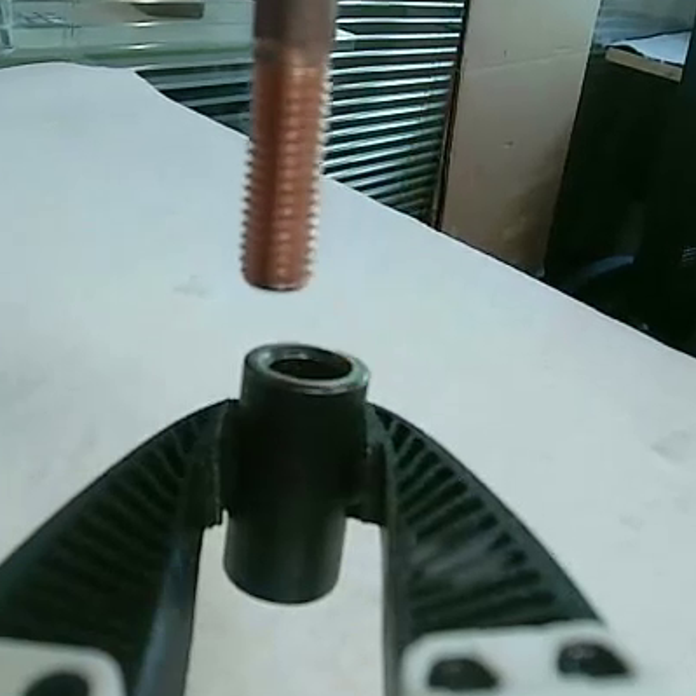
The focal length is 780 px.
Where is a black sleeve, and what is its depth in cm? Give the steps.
Location: (297, 459)
Edge pixels: (282, 602), (305, 345)
Apparent size = √((305 − 282)² + (602 − 345)²) = 258 px
Actual size ≈ 4.3 cm
Distance from the camera = focal length × actual size / apparent size = 780 × 4.3 / 258 = 13.0 cm
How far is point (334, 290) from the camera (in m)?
0.459
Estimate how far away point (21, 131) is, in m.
0.582
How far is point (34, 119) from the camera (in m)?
0.610
